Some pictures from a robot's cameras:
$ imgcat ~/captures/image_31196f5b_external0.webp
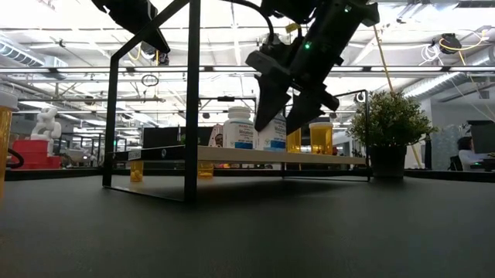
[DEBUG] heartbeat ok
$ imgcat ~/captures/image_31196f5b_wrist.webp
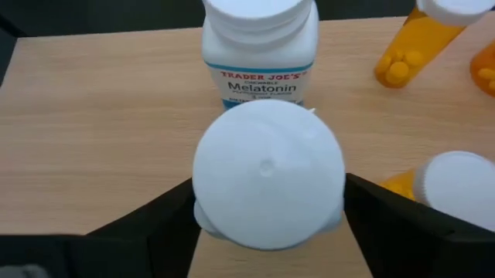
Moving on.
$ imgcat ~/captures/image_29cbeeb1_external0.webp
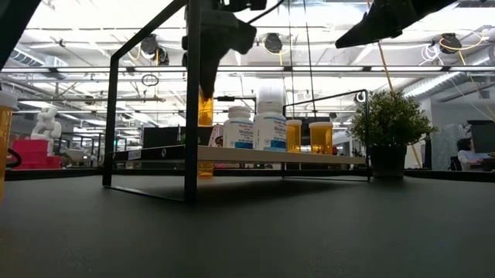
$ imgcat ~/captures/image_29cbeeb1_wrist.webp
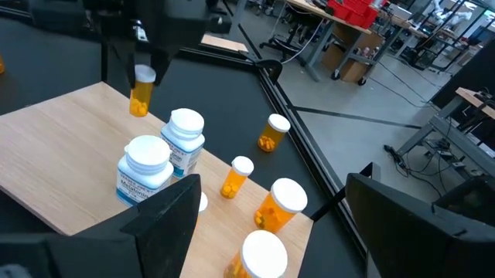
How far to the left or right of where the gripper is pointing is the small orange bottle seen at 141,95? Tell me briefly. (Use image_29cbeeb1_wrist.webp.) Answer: For the small orange bottle seen at 141,95: 14 centimeters to the left.
